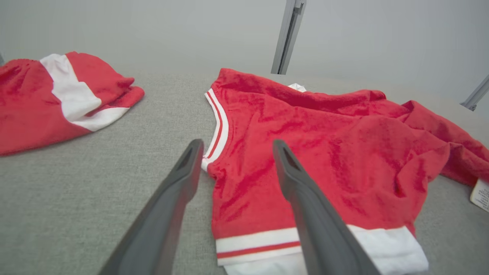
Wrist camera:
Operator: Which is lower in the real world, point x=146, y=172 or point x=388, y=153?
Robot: point x=146, y=172
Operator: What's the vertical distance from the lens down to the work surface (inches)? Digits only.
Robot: 6.2
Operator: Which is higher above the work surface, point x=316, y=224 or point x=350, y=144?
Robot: point x=316, y=224
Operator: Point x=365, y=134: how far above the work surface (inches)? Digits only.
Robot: 1.1
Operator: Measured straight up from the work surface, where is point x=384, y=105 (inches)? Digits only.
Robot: 0.9
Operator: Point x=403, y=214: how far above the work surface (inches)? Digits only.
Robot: 0.8
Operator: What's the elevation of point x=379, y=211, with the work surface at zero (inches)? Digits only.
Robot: 0.6
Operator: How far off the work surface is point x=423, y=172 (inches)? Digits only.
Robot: 1.1
